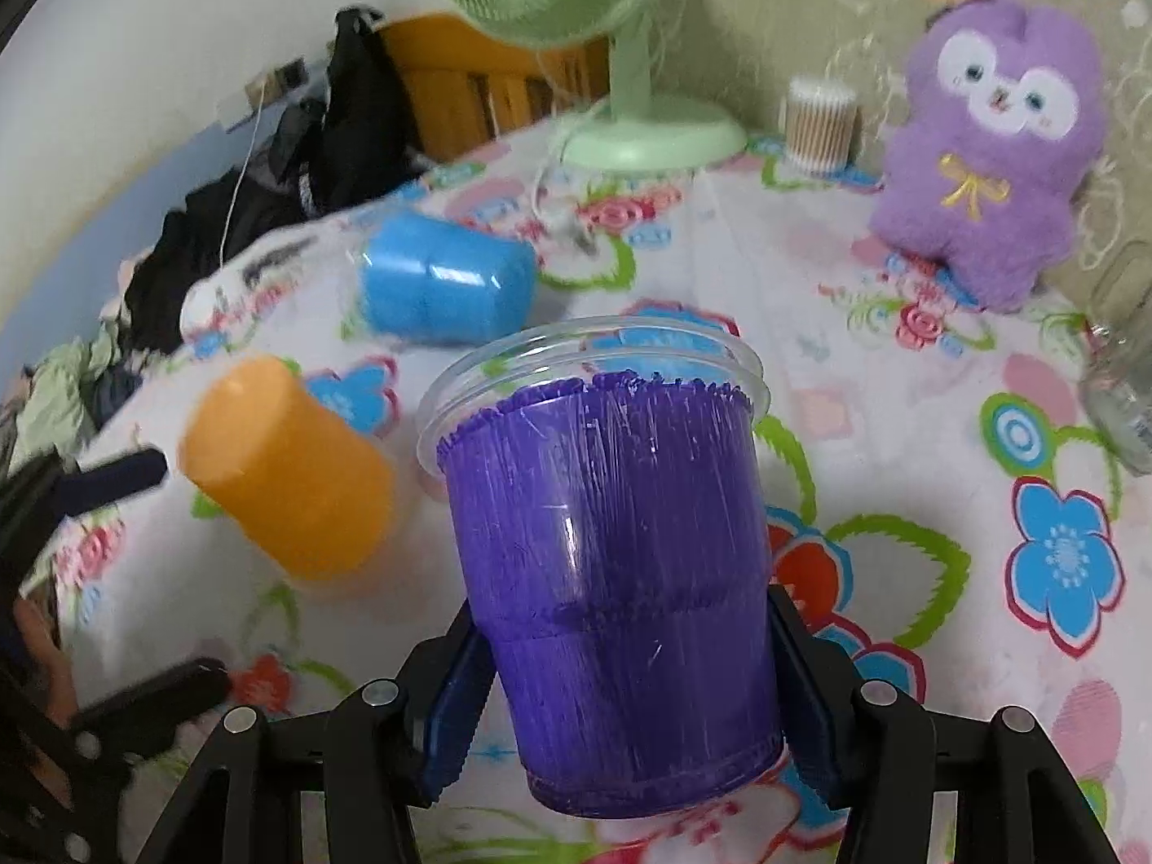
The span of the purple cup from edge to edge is 57 millimetres.
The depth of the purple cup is 74 millimetres.
